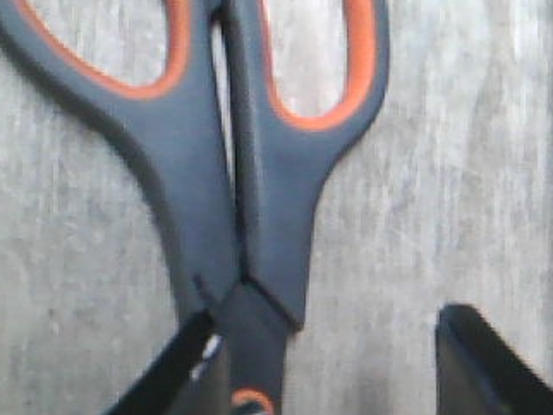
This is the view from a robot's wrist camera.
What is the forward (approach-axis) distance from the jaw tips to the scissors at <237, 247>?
5 cm.
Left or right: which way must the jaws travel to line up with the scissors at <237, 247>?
Left.
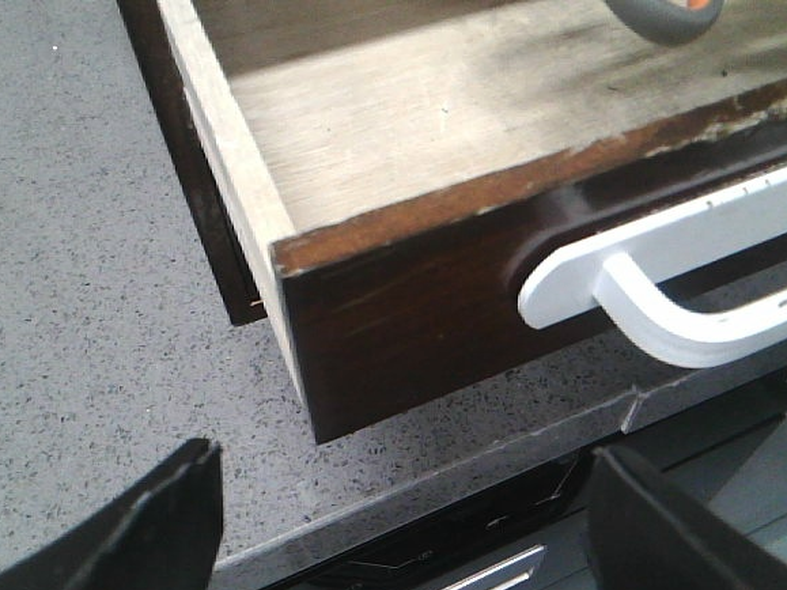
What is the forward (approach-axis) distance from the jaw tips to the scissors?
17 cm.
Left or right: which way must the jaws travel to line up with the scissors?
Right.
